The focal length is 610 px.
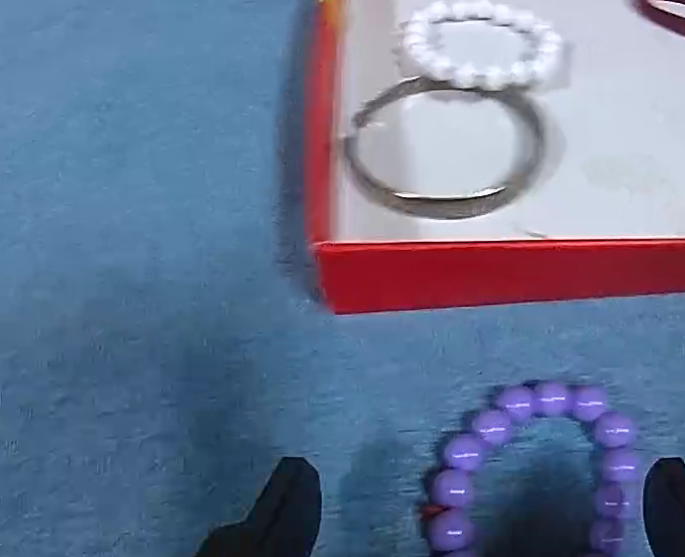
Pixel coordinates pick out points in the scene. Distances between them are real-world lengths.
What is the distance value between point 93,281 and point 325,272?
3.17 inches

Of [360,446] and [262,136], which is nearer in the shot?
[360,446]

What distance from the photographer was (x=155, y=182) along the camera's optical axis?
0.20 meters

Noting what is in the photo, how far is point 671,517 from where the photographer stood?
8.6 cm

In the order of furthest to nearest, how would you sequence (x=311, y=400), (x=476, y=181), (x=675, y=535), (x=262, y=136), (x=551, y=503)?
(x=262, y=136) → (x=476, y=181) → (x=311, y=400) → (x=551, y=503) → (x=675, y=535)

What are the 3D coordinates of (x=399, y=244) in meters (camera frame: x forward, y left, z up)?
(0.138, -0.013, 0.008)

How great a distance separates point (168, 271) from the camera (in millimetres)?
178

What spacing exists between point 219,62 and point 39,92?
89 mm

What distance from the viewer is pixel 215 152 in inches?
8.13

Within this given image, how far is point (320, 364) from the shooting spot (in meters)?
0.15

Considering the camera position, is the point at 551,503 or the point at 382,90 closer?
the point at 551,503

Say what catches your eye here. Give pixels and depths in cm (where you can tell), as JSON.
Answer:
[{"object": "purple bead bracelet", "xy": [528, 505]}, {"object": "red tray", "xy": [577, 267], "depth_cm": 14.2}, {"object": "metal bangle", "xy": [442, 149]}, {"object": "white bead bracelet", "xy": [483, 44]}]

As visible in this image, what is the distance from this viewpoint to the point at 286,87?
0.23 metres

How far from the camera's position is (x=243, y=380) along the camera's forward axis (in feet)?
0.51

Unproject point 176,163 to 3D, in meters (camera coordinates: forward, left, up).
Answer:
(0.205, 0.059, 0.040)

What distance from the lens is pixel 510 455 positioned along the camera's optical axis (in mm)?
137

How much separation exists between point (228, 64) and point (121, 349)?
0.13 meters

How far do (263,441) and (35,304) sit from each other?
9.0 cm
